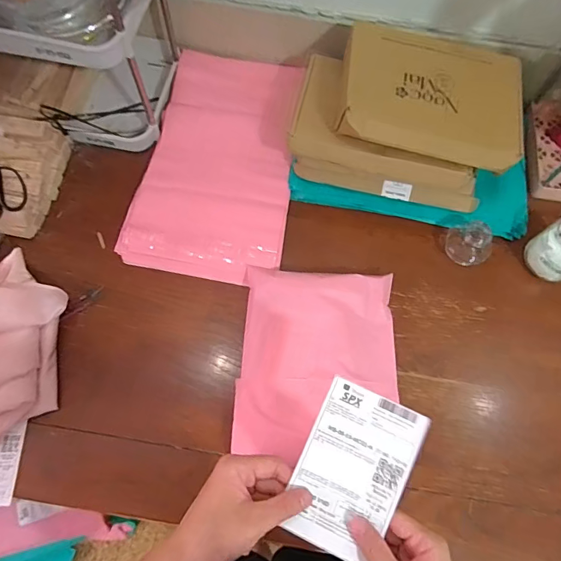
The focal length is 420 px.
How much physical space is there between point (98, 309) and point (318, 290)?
35.9 cm

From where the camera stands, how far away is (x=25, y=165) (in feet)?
2.390

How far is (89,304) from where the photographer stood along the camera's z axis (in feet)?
2.233

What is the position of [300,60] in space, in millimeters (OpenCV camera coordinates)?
(40, -442, 841)

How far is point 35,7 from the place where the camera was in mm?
604

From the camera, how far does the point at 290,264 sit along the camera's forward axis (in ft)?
2.398

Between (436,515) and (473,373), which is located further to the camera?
(473,373)

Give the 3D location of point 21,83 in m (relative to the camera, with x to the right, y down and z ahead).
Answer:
(-0.483, -0.366, 0.776)

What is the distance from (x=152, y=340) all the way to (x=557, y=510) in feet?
2.122

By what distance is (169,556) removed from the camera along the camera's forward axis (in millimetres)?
356

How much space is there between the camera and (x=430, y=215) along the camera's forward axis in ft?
2.510

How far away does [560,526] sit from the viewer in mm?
590

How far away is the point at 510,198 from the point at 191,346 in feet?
2.015

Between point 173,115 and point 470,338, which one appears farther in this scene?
point 173,115

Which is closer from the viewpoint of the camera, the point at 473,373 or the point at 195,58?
the point at 473,373

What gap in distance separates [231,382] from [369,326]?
232 millimetres

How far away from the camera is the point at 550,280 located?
0.716 metres

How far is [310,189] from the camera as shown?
0.765 m

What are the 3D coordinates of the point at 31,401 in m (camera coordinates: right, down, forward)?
(-0.357, 0.174, 0.599)

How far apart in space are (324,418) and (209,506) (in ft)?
0.438

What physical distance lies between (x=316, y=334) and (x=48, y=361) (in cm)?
40.6
